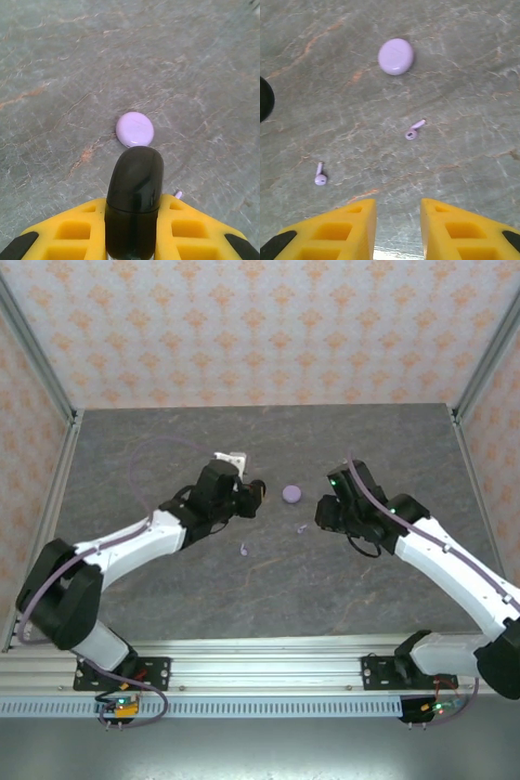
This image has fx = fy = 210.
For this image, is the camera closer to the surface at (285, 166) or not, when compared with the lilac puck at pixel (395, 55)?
No.
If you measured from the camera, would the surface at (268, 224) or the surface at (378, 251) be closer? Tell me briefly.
The surface at (378, 251).
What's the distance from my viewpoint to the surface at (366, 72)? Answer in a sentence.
The camera is 31.5 centimetres from the surface at (366, 72).
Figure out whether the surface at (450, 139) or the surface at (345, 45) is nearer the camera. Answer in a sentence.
The surface at (450, 139) is closer to the camera.
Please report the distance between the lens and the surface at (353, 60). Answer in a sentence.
I'd say 32.5 centimetres.
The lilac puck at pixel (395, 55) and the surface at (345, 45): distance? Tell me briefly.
10.1 centimetres or so.
